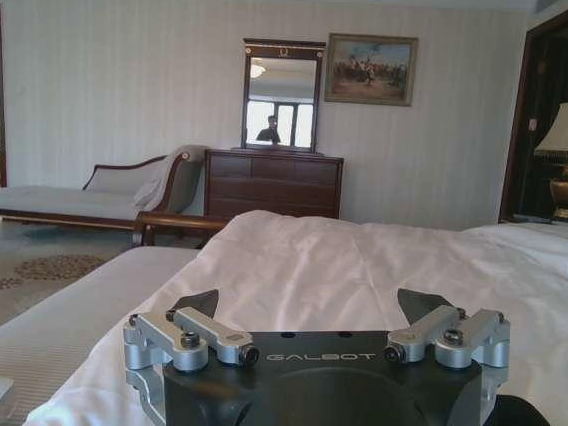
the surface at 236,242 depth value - 1.3 metres.
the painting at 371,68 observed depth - 3.6 metres.
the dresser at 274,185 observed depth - 3.3 metres.
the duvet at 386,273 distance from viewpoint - 1.1 metres.
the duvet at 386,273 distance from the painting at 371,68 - 3.0 metres.
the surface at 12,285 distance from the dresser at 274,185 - 1.9 metres.
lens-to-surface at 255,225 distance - 1.6 metres.
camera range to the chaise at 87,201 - 3.3 metres.
